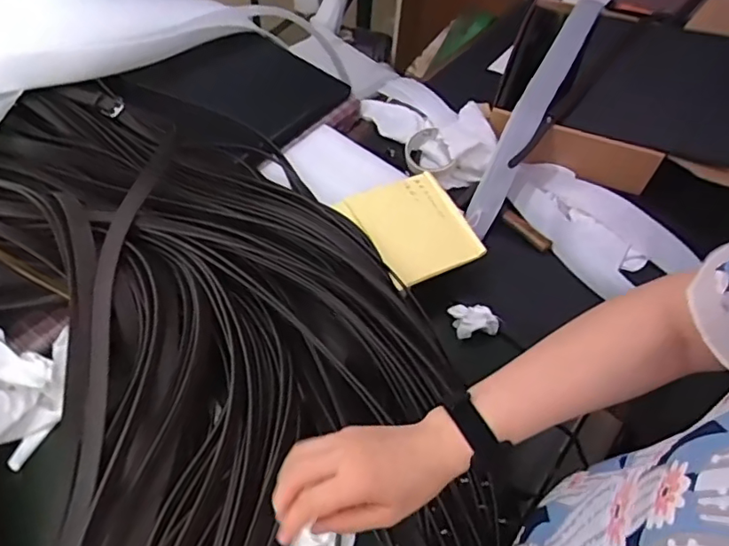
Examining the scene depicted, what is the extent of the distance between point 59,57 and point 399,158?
0.53m

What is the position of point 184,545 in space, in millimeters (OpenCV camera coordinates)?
(-165, 249, 507)

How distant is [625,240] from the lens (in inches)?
31.29

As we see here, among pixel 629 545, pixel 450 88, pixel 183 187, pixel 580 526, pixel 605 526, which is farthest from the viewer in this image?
pixel 450 88

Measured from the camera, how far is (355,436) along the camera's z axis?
1.418ft

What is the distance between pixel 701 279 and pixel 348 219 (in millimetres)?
417

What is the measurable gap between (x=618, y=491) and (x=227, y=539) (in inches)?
13.91

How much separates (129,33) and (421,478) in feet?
2.67

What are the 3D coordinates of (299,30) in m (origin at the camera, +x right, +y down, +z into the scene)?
(-0.121, -0.449, 1.028)

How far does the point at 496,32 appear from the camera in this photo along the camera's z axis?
1.03 m

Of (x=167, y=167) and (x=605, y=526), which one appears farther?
(x=167, y=167)

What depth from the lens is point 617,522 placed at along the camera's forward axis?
311 millimetres

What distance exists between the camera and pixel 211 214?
653 millimetres

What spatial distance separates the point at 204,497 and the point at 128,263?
24.9 cm

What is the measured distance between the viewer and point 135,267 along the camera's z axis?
1.918 ft

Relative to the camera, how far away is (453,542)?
0.52m

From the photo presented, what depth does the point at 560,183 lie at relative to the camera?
82.9cm

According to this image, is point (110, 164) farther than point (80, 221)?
Yes

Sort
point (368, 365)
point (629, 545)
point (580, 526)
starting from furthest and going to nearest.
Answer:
point (368, 365) > point (580, 526) > point (629, 545)

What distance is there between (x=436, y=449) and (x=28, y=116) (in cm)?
72.2

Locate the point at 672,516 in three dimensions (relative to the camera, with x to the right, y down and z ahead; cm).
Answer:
(14.4, 11.4, 26.0)

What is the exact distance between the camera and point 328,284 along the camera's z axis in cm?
60.2

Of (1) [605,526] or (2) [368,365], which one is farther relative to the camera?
(2) [368,365]
